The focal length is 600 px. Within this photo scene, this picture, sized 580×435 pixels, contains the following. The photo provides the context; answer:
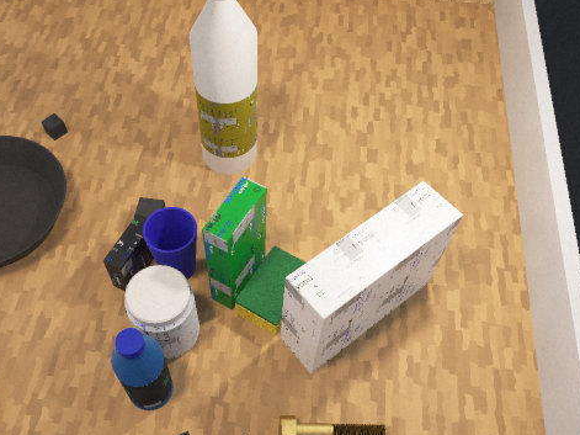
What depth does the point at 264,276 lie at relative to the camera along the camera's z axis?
80.1 cm

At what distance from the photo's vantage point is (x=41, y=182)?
2.991 feet

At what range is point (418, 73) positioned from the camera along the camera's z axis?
1088 millimetres

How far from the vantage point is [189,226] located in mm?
795

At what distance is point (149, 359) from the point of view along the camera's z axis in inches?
25.11

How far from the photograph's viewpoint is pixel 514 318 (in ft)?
2.720

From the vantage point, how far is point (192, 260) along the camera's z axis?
80.2cm

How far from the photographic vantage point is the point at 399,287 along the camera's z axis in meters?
0.757
